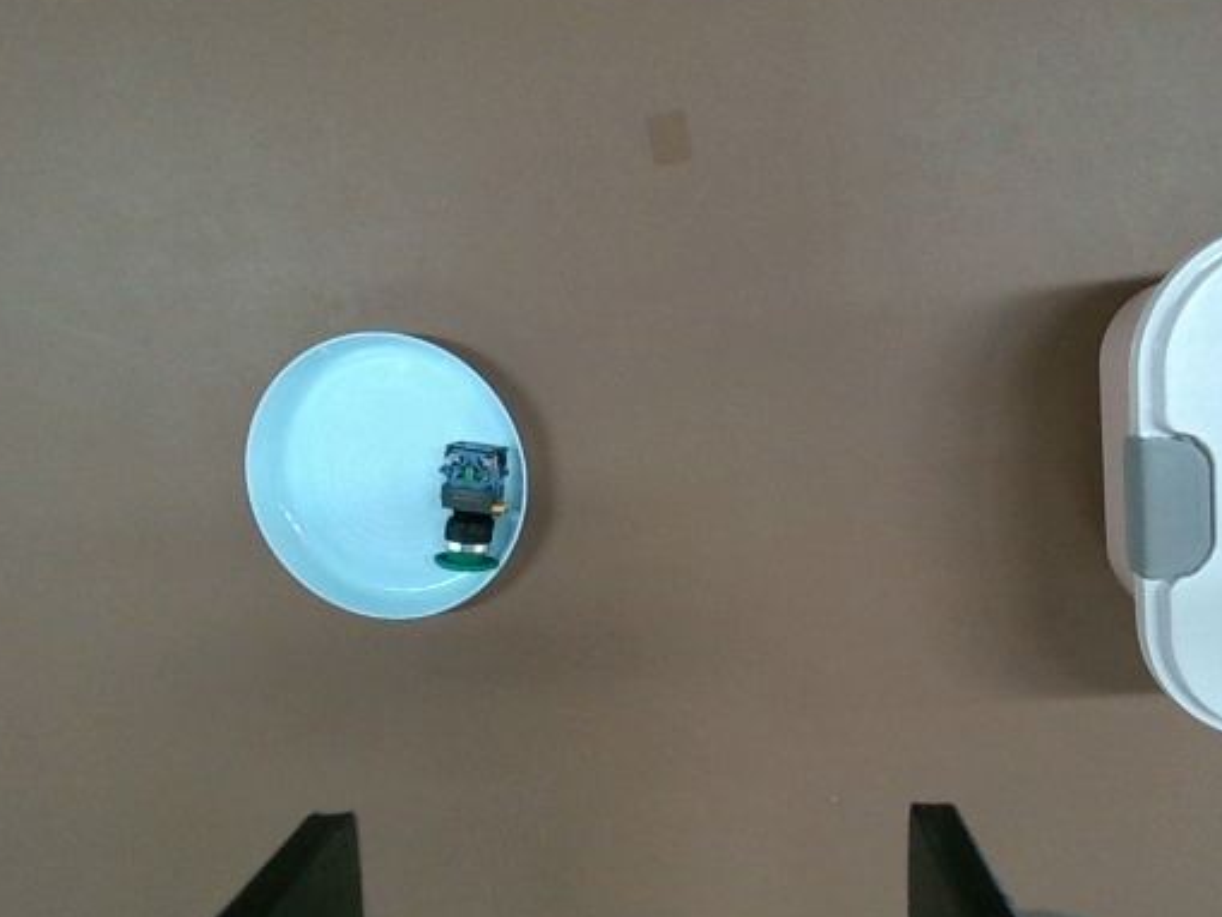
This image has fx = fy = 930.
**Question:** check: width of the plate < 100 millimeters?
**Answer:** No.

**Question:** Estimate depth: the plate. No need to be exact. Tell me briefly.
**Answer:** About 597 millimeters from the camera.

